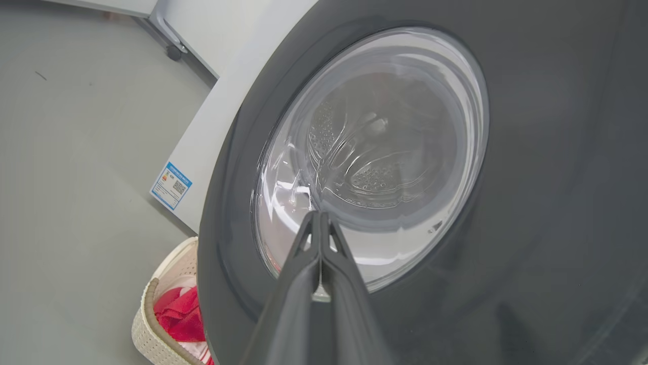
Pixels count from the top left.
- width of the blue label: 7cm.
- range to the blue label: 52cm.
